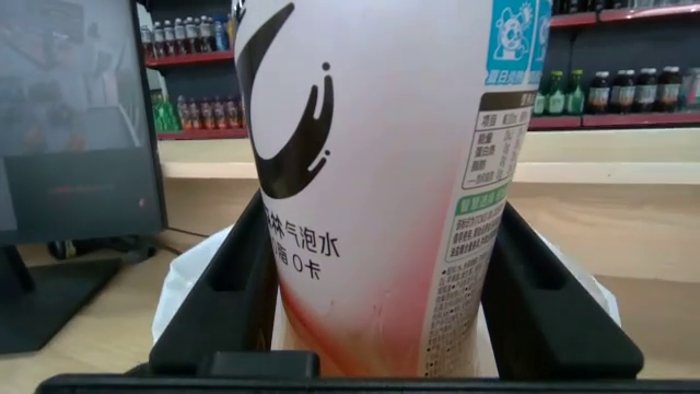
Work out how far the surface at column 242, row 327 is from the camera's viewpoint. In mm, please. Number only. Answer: 71
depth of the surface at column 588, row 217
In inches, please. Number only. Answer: 16.7
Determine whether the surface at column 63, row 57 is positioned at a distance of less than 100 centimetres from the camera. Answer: Yep
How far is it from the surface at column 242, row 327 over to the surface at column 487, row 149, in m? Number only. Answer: 0.058
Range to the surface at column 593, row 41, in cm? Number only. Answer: 161.5
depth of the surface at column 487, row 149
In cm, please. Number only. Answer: 6.5
